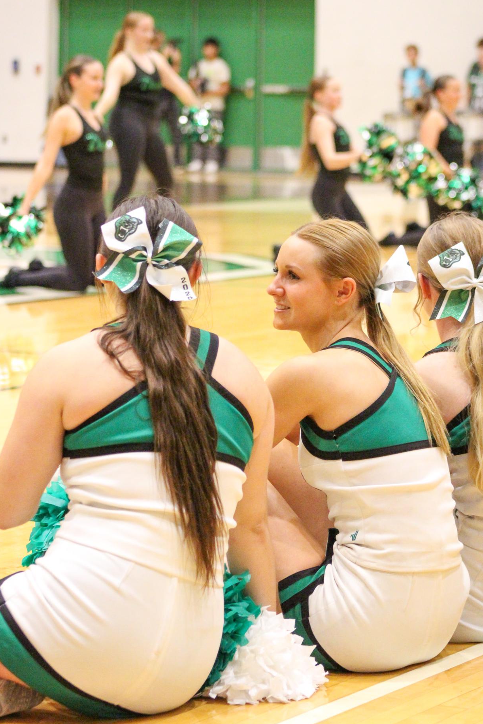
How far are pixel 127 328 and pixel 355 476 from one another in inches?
26.7

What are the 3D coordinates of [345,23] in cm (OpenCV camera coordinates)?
(148, -484, 3097)

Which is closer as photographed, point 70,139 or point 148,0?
point 70,139

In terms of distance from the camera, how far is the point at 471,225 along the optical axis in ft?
15.3

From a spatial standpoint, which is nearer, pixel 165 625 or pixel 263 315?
pixel 165 625

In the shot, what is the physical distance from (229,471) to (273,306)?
343 inches

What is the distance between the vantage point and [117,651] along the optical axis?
3.33m

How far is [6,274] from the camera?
13879mm

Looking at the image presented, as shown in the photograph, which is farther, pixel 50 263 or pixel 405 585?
pixel 50 263

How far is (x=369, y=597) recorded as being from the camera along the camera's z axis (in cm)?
393

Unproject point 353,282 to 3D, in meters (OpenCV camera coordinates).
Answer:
(0.22, -0.16, 4.23)

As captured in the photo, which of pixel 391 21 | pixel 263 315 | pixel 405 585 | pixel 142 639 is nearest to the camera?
pixel 142 639

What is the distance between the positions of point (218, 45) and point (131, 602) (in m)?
30.5

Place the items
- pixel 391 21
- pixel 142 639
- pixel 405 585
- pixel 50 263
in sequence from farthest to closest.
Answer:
pixel 391 21 > pixel 50 263 > pixel 405 585 > pixel 142 639

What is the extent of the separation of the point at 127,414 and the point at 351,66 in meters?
28.2

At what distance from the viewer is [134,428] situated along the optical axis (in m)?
3.36

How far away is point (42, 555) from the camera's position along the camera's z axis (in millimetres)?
4002

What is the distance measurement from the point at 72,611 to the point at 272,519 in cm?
101

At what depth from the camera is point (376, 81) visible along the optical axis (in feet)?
101

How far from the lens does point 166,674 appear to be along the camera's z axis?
3.44m

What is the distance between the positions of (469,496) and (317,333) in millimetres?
449

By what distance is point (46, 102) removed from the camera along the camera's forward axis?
34.2 m

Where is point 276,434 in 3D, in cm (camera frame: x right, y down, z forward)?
(7, 14, 416)
